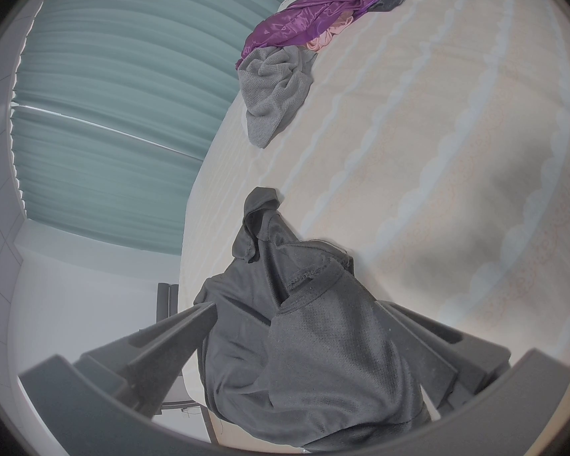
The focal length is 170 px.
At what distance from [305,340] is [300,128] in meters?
0.27

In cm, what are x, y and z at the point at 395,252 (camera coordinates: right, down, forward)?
(8.6, 1.9, 11.8)

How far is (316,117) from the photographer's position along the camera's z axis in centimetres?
22.1

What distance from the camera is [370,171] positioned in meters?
0.15

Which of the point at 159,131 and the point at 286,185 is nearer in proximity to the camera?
the point at 286,185

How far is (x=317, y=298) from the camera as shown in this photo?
12.2 cm

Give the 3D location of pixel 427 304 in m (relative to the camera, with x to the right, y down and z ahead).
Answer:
(0.098, 0.054, 0.092)

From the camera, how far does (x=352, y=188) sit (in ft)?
0.52

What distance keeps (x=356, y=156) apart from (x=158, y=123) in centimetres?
167.2

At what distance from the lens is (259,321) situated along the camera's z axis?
0.712 ft

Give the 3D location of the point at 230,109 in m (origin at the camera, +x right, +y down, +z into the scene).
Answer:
(-0.338, -0.710, 0.888)

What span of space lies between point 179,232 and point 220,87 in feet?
5.79

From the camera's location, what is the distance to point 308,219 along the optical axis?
0.658ft

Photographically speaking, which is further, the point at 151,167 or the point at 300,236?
the point at 151,167

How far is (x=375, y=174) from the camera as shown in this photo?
0.14 metres

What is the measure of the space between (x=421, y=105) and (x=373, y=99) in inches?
2.27

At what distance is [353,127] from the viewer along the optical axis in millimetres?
167

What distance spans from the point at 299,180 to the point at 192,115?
1499 mm

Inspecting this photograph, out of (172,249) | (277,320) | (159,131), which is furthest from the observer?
(172,249)

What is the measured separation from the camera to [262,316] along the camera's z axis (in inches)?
8.68

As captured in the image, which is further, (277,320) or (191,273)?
(191,273)

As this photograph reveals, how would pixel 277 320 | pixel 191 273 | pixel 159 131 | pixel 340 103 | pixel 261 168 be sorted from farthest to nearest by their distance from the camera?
pixel 159 131
pixel 191 273
pixel 261 168
pixel 340 103
pixel 277 320

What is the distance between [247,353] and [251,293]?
96mm
